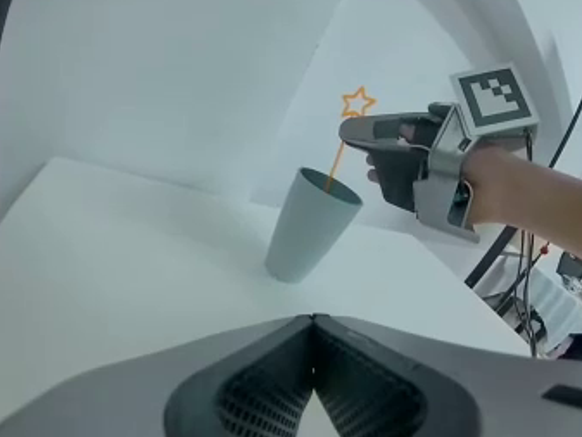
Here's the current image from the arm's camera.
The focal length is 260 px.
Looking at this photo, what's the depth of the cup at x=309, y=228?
Around 26.3 cm.

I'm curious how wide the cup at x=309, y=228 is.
Around 6.7 cm.

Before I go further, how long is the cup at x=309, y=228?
Around 13.8 cm.

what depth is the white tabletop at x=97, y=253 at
Around 20.1 cm.

